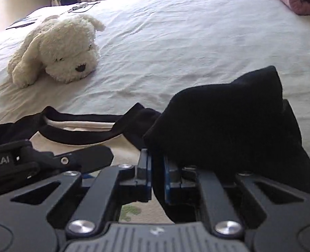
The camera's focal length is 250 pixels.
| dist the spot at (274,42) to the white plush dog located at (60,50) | 41.9cm |
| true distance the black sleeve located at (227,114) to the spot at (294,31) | 50.4cm |
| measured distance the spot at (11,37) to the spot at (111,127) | 108.6cm |
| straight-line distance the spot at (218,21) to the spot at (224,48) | 20.6cm |
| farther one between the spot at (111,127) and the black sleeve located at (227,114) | the spot at (111,127) |
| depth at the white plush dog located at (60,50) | 43.0cm |
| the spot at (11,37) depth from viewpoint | 105.1cm |
